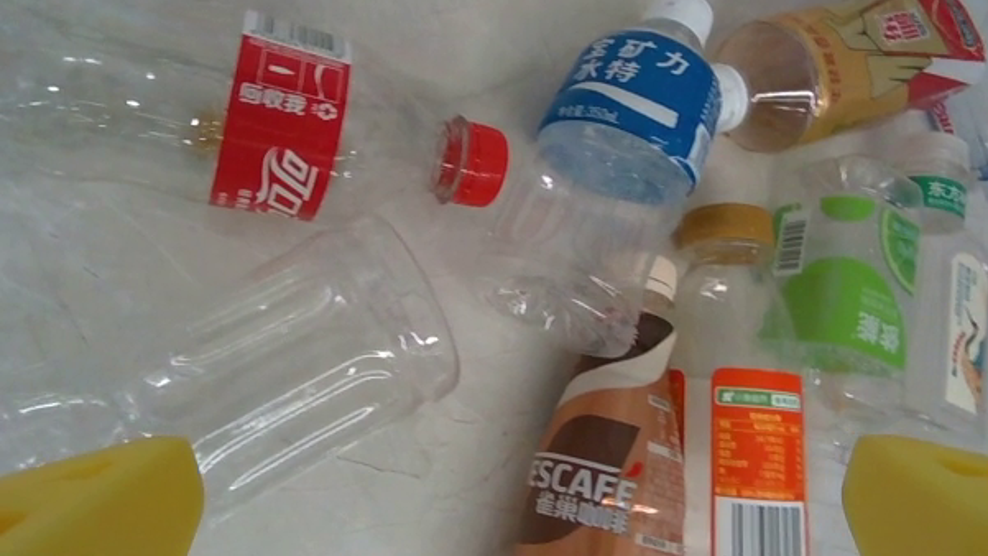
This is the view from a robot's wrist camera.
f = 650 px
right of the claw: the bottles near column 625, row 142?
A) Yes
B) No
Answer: A
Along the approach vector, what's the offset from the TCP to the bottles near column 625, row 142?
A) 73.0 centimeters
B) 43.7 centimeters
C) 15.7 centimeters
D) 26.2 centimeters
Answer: C
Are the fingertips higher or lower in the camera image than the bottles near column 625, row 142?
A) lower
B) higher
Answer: A
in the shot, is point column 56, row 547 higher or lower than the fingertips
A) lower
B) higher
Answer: A
